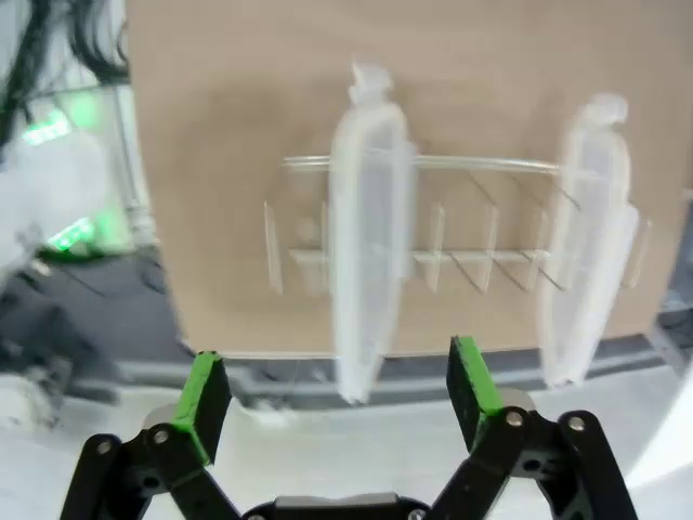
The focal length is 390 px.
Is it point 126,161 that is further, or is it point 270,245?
point 126,161

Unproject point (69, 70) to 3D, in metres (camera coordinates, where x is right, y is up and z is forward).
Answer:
(-0.402, 0.281, 0.407)

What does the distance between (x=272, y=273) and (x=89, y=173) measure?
31.5 cm

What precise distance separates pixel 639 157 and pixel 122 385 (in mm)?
2144

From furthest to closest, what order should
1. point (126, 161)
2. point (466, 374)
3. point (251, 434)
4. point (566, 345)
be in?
point (251, 434) → point (126, 161) → point (566, 345) → point (466, 374)

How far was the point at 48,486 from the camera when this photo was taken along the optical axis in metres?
1.134

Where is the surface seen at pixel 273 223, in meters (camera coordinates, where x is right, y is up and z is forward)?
(-0.073, 0.041, 0.362)

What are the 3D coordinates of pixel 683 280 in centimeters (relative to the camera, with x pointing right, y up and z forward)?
(136.5, -5.1, 120.1)

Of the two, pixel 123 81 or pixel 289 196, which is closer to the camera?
pixel 289 196

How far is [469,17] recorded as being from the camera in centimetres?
27.4

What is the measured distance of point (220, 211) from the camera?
0.358 meters

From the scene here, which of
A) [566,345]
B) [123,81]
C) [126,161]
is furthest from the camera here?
[126,161]

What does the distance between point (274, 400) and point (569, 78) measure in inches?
65.12

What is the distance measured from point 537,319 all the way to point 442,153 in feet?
0.694

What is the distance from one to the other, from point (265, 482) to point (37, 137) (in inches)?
53.58

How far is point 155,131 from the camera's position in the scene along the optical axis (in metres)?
0.324

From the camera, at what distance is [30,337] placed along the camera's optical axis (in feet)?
4.892

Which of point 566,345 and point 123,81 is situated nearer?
point 566,345

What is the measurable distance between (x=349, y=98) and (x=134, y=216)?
0.386 m

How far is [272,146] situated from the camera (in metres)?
0.331

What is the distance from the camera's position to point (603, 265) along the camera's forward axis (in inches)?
7.73

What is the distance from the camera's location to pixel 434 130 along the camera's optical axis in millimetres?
320

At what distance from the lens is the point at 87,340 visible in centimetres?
171.2
